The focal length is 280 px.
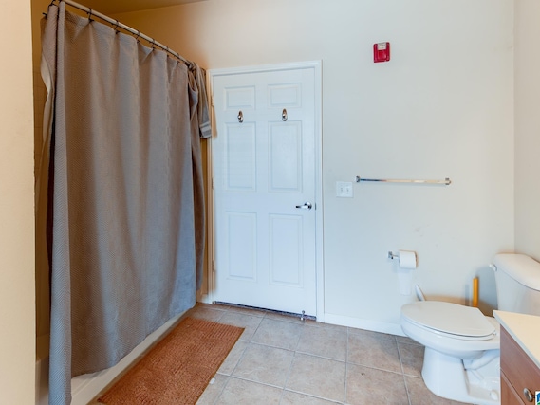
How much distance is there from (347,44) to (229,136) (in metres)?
1.12

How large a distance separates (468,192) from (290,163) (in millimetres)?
1228

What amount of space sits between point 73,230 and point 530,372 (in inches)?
70.3

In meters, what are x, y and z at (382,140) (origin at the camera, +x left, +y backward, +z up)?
(-0.80, -2.01, 0.44)

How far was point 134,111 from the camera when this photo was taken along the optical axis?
1598mm

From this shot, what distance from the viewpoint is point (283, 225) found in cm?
229

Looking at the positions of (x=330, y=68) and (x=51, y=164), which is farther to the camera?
(x=330, y=68)

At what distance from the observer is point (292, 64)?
2142 mm

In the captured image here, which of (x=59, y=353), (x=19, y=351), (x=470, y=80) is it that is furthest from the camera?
(x=470, y=80)

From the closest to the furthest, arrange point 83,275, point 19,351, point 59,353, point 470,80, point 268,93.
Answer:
point 19,351 < point 59,353 < point 83,275 < point 470,80 < point 268,93

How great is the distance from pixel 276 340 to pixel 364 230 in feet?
3.39

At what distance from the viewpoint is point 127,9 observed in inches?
96.8

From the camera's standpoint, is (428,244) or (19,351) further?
(428,244)

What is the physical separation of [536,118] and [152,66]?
2.23 meters

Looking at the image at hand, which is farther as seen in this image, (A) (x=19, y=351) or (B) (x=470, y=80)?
(B) (x=470, y=80)

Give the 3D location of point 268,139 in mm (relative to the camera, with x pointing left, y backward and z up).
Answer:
(15, -2260, 503)

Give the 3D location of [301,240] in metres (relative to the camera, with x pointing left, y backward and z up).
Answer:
(-0.25, -2.25, -0.30)

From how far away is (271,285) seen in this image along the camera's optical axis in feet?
7.75

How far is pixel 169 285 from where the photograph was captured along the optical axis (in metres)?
1.99

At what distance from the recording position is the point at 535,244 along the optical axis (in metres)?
1.57

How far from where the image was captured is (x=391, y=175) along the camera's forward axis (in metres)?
2.01

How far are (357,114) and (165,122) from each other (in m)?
1.34

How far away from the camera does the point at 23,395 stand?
3.07 ft
